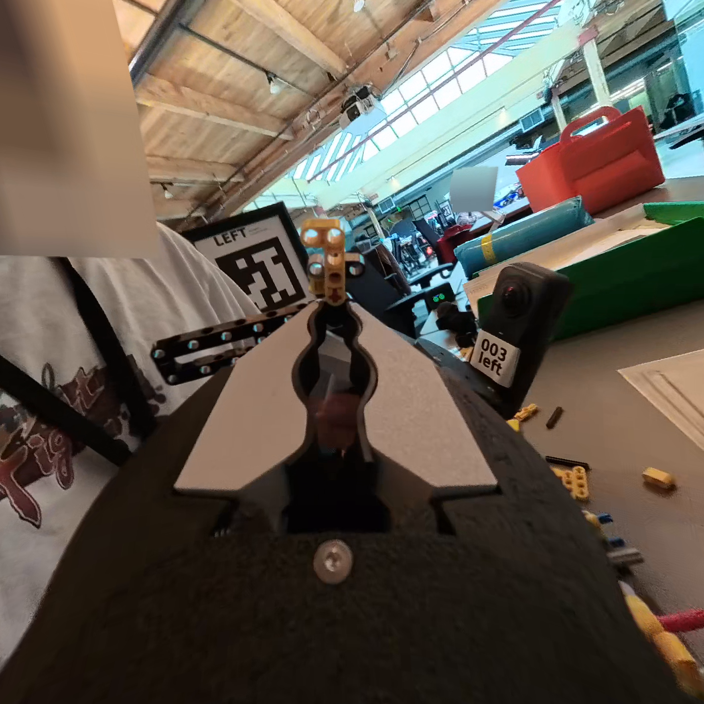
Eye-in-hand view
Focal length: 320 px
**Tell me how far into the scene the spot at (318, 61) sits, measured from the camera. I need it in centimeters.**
Approx. 365.3 centimeters

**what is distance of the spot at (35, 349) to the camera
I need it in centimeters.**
Approx. 23.2 centimeters

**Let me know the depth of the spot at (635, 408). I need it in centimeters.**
Approx. 30.6 centimeters

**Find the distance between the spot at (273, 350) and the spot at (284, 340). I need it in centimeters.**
Approx. 0.6 centimeters

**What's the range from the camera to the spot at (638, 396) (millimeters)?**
Approx. 317 millimeters

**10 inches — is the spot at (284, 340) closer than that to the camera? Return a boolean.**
True

